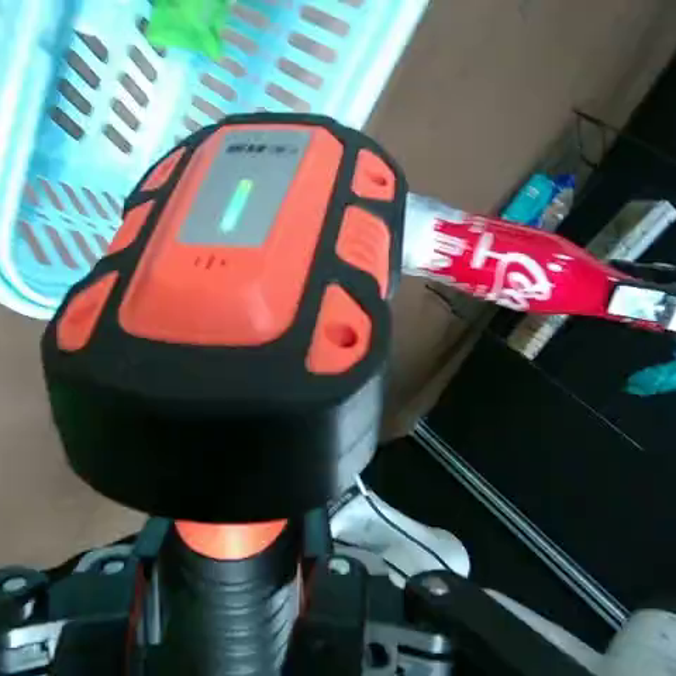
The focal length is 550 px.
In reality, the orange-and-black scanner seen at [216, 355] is 6.3 cm wide.
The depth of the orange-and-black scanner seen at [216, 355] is 9.5 cm.
